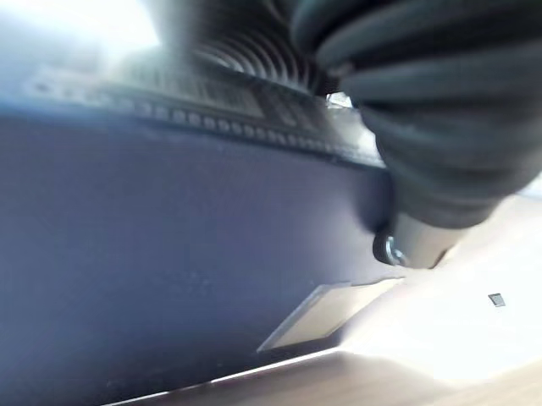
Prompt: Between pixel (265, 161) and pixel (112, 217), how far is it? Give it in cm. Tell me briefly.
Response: The direct distance between pixel (112, 217) and pixel (265, 161) works out to 3.8 centimetres.

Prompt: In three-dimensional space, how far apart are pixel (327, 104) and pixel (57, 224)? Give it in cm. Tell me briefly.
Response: Straight-line distance, pixel (327, 104) to pixel (57, 224): 7.7 centimetres.

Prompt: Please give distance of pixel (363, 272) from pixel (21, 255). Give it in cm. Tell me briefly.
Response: The distance separating pixel (363, 272) and pixel (21, 255) is roughly 11.2 centimetres.

